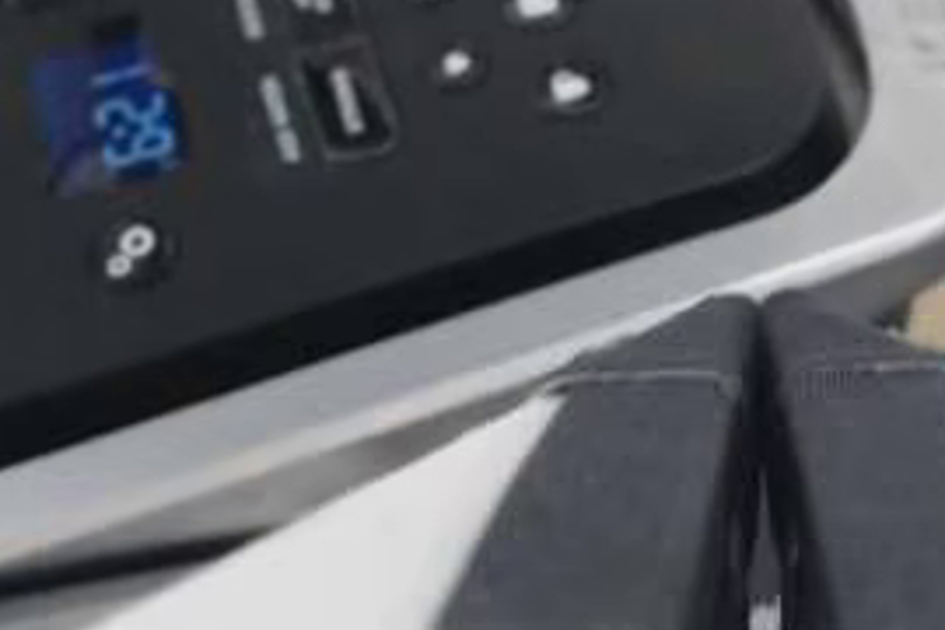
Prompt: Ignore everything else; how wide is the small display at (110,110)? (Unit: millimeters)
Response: approximately 18 mm

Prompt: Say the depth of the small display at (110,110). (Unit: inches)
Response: approximately 11.6 in

